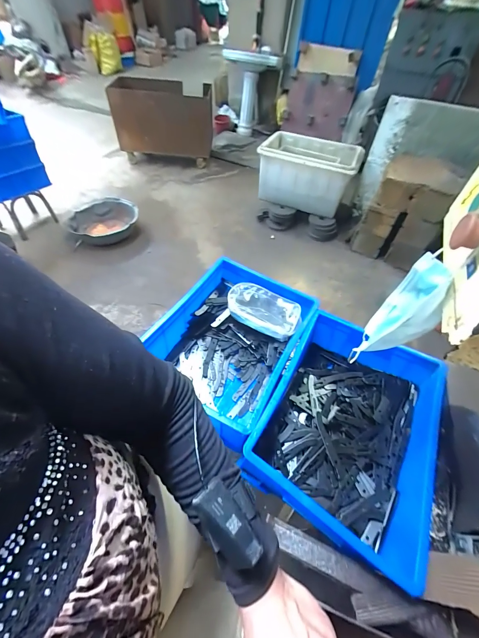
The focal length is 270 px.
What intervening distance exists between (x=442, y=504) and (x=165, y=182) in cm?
288.6

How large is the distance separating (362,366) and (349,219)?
6.140ft

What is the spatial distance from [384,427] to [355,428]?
2.38 inches

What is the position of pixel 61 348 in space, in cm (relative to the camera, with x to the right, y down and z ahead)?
(-11.3, 1.8, 17.0)

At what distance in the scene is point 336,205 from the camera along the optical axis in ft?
6.87

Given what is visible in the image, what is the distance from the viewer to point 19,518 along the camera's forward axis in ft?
0.45

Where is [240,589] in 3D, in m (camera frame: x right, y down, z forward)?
(0.001, 0.261, 0.260)

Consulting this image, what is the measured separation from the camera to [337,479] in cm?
51.8

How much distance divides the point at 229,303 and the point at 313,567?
0.54 m

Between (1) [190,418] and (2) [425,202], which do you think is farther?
(2) [425,202]

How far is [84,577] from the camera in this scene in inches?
5.80

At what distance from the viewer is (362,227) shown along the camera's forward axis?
2.00 meters

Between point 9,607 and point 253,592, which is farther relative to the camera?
point 253,592

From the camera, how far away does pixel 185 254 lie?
6.650 ft

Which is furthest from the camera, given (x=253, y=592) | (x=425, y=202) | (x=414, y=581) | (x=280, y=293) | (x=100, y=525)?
(x=425, y=202)

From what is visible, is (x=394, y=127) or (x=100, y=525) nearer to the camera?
(x=100, y=525)

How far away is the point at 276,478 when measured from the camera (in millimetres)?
434

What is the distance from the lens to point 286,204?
2.17 metres

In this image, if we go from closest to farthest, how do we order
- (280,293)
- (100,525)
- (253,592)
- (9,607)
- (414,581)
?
(9,607)
(100,525)
(253,592)
(414,581)
(280,293)

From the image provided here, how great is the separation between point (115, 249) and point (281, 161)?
1.32 metres

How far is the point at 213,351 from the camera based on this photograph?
0.71 metres

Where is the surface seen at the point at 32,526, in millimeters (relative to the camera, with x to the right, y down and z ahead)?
(-110, 110, 143)

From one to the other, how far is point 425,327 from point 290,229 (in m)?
1.96
